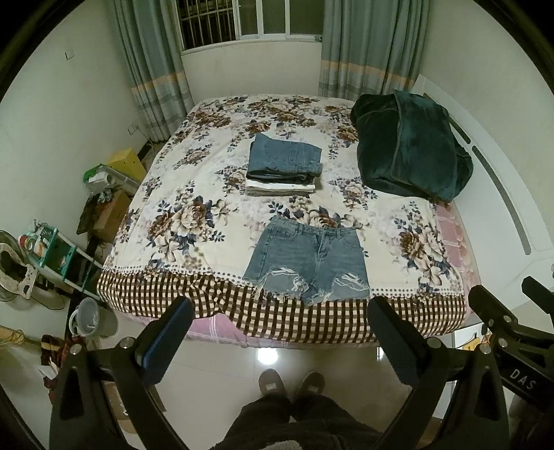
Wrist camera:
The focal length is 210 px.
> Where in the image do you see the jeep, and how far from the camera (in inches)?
The camera can't see the jeep from here.
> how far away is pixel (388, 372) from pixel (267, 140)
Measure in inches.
approximately 55.4 inches
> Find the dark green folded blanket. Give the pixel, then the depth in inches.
(409, 145), 33.2 inches
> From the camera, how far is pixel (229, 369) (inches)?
approximately 38.9 inches
